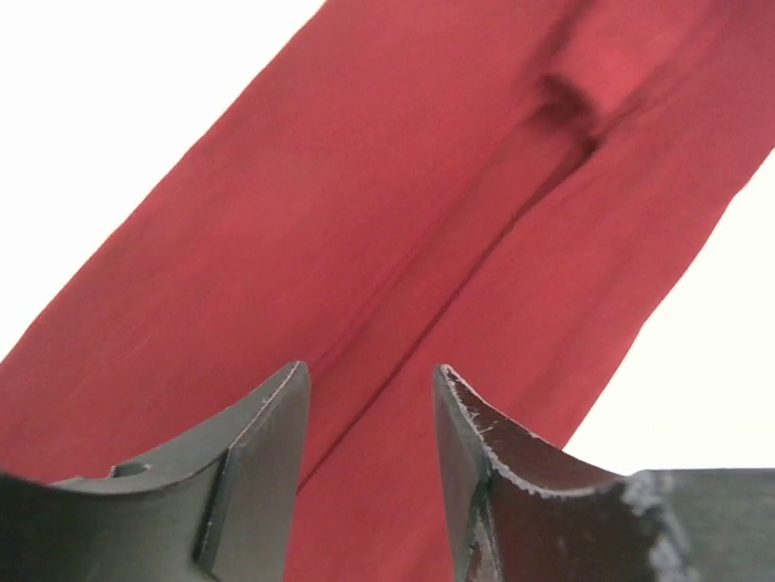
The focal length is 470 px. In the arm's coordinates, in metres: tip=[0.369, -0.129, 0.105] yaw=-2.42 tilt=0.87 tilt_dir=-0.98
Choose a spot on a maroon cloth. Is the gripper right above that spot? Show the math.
Maroon cloth: pixel (475, 184)
Where the gripper would land: (348, 345)
Offset right in the picture ≈ 0.068 m
Offset up in the picture ≈ 0.085 m
Picture right, in the arm's axes = (cos(yaw), sin(yaw)) = (cos(-2.42), sin(-2.42)) = (-0.751, -0.661)
Picture up, in the arm's axes = (-sin(yaw), cos(yaw)) = (0.661, -0.751)
Move = offset right × picture right + offset up × picture up = 0.068 × (-0.751, -0.661) + 0.085 × (0.661, -0.751) = (0.005, -0.109) m
Target = tip + move = (0.369, -0.129) + (0.005, -0.109) = (0.374, -0.238) m
Distance to move = √(0.005² + (-0.109)²) = 0.109 m
Lined up (within 0.02 m)? 0.109 ≥ 0.02, so no
